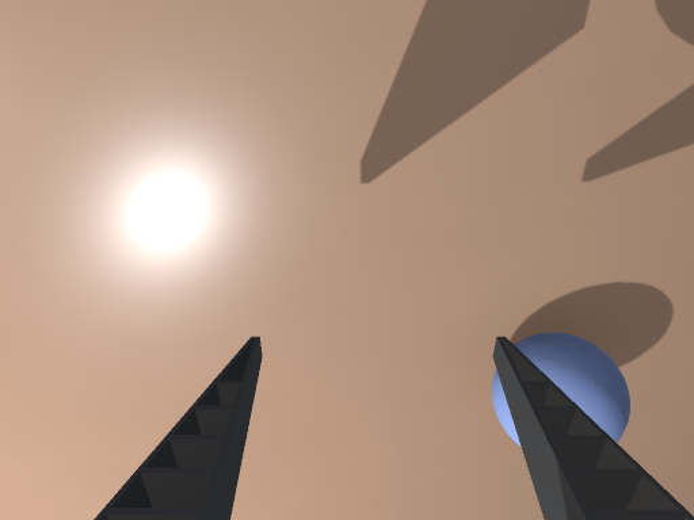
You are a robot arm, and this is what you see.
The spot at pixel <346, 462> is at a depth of 339 millimetres.
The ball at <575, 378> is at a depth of 225 millimetres.
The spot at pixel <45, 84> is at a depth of 201 millimetres.
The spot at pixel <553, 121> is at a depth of 210 millimetres.
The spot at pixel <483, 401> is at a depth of 305 millimetres.
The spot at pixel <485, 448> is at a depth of 331 millimetres.
